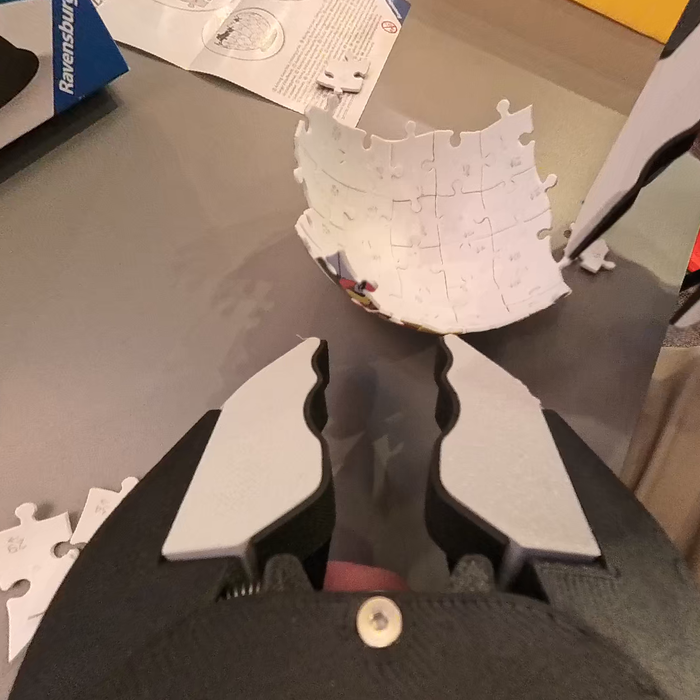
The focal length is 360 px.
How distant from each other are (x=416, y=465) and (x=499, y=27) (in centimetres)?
34.4

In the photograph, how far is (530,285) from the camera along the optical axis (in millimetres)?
162

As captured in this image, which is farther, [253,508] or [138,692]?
[253,508]

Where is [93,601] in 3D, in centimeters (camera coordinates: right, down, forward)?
(-3.8, 3.8, 5.6)

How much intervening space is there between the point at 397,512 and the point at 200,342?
0.115 meters

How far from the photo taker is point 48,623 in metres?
0.055

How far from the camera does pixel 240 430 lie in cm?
8.7

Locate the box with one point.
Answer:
(19, 44)

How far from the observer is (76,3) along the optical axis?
18.6cm

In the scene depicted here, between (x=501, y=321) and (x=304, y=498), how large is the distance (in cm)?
12.7

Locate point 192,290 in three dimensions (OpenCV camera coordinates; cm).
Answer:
(-7.3, -2.7, 18.1)

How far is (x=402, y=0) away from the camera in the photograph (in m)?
0.288

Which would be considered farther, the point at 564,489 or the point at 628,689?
the point at 564,489

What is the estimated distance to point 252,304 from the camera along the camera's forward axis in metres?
0.182

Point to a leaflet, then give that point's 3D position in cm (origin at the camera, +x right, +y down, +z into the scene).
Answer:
[248,16], at (-6.3, -21.6, 25.7)

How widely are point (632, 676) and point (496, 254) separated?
17.2 cm

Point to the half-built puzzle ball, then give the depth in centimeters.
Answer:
[431,222], 19.3 centimeters

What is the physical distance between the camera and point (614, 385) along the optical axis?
182 mm

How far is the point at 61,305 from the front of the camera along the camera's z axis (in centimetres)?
17.3
